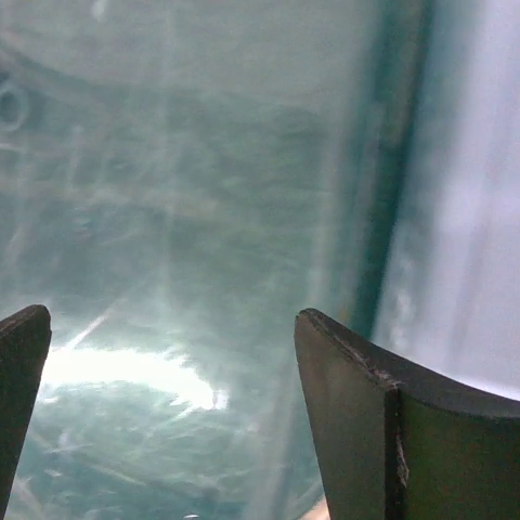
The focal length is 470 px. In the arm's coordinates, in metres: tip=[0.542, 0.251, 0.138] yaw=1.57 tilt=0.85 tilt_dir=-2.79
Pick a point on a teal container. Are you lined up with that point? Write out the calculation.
Teal container: pixel (154, 143)
Where the gripper would land if it went straight down: (263, 272)
Gap right in the picture ≈ -0.064 m
Gap up in the picture ≈ 0.074 m
Picture right, in the arm's axes = (cos(yaw), sin(yaw)) = (cos(1.57), sin(1.57)) = (0.001, 1.000)
Picture up, in the arm's axes = (-sin(yaw), cos(yaw)) = (-1.000, 0.001)
Move = gap right × picture right + gap up × picture up = -0.064 × (0.001, 1.000) + 0.074 × (-1.000, 0.001) = (-0.074, -0.064) m
New position = tip + move = (0.542, 0.251) + (-0.074, -0.064) = (0.468, 0.187) m
Length of the move = √((-0.074)² + (-0.064)²) = 0.098 m
Lined up (within 0.02 m)? 0.098 ≥ 0.02, so no
